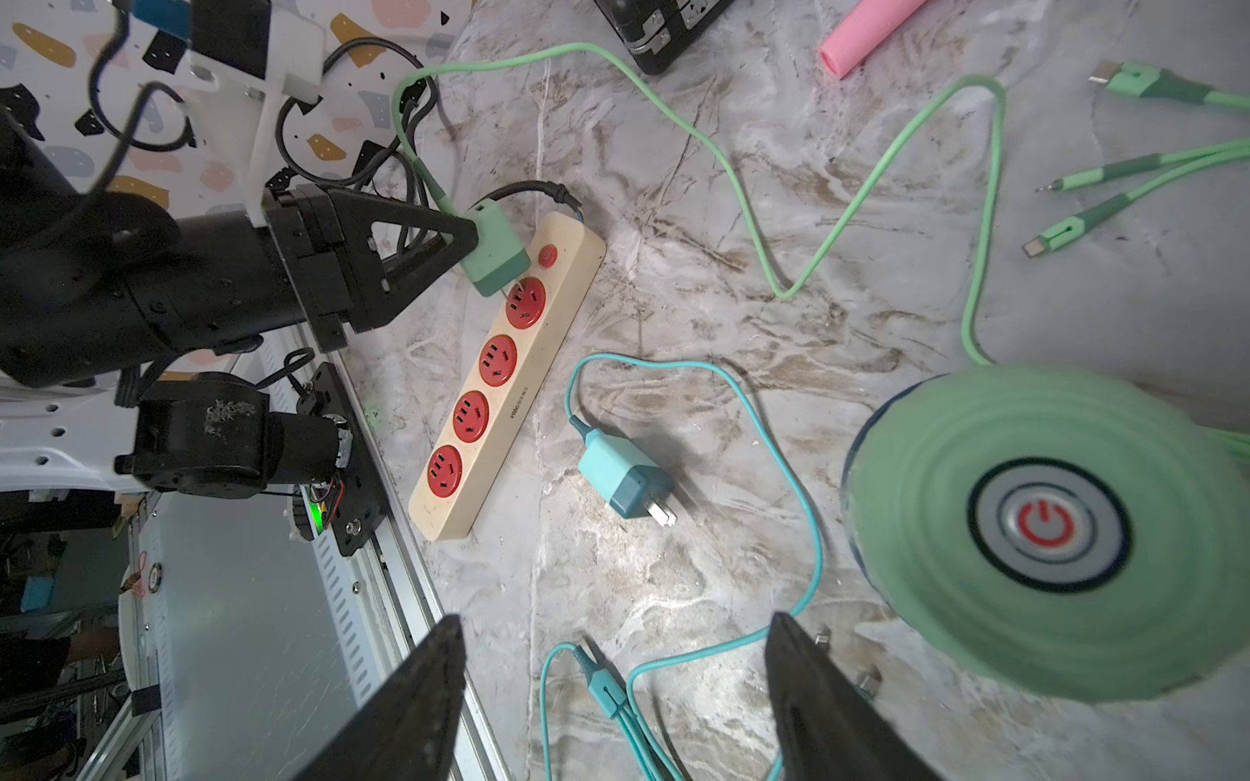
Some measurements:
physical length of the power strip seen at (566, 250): 9.7 inches
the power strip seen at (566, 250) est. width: 1.9 inches
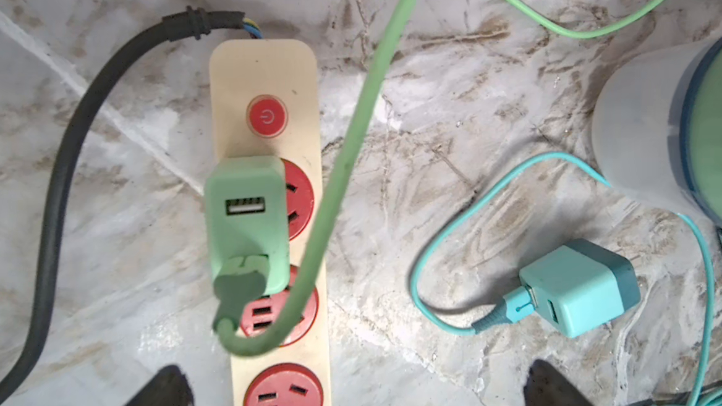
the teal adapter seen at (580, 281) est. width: 2.1 inches
